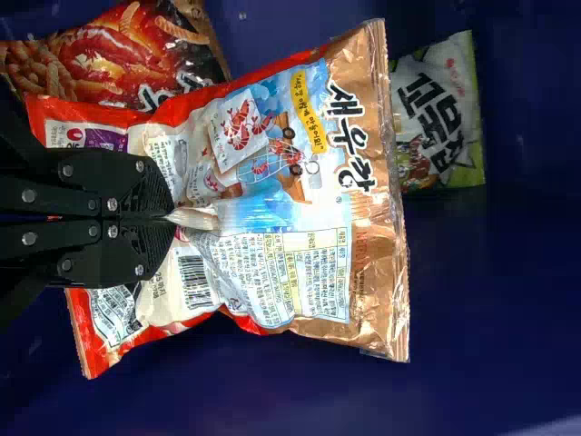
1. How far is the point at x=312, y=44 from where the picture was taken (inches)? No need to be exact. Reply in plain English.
In camera coordinates, the point at x=312, y=44 has a depth of 13 inches.
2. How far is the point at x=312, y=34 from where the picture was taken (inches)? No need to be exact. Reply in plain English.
In camera coordinates, the point at x=312, y=34 has a depth of 13 inches.
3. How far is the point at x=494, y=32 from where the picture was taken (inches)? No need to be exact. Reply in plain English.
In camera coordinates, the point at x=494, y=32 has a depth of 11 inches.
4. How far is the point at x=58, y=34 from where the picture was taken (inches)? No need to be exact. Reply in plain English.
In camera coordinates, the point at x=58, y=34 has a depth of 10 inches.
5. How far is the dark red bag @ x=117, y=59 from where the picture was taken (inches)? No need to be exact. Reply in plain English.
In camera coordinates, the dark red bag @ x=117, y=59 has a depth of 10 inches.
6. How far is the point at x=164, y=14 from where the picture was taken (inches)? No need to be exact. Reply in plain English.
In camera coordinates, the point at x=164, y=14 has a depth of 10 inches.
